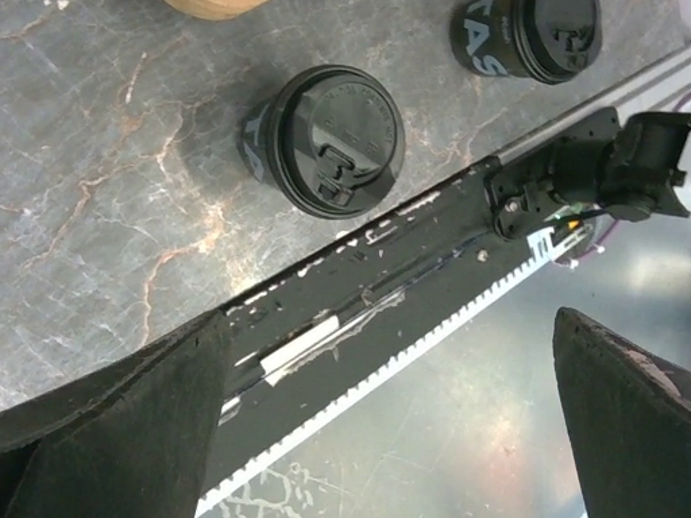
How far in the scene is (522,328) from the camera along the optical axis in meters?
0.588

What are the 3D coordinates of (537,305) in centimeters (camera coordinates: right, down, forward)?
(20.1, 4.9, 59.4)

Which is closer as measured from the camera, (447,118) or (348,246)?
(348,246)

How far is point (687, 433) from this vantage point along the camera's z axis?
0.254 feet

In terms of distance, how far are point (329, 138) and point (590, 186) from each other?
0.297 meters

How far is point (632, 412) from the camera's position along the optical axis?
96mm

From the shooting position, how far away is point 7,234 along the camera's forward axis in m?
0.352

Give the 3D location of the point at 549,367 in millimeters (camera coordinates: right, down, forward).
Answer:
(223, 118, 619)

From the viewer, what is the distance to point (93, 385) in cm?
10.1

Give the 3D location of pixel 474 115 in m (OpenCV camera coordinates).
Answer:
(0.116, -0.129, 0.515)

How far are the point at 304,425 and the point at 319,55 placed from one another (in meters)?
0.285

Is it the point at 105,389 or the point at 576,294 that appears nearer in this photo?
the point at 105,389

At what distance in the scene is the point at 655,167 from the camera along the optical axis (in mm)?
448

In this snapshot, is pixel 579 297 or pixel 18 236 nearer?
pixel 18 236

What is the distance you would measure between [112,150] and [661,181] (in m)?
0.400

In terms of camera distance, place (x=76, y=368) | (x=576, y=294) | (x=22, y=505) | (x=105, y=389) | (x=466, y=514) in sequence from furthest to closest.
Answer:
(x=576, y=294)
(x=466, y=514)
(x=76, y=368)
(x=105, y=389)
(x=22, y=505)

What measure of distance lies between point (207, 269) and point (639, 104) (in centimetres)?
51.4

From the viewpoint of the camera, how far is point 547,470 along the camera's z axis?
64.3 centimetres

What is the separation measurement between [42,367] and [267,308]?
14.8 cm

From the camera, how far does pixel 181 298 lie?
0.409 meters

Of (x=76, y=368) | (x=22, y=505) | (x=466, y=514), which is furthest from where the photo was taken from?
(x=466, y=514)

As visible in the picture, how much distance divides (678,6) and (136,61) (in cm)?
61.5

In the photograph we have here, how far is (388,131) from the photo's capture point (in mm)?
351
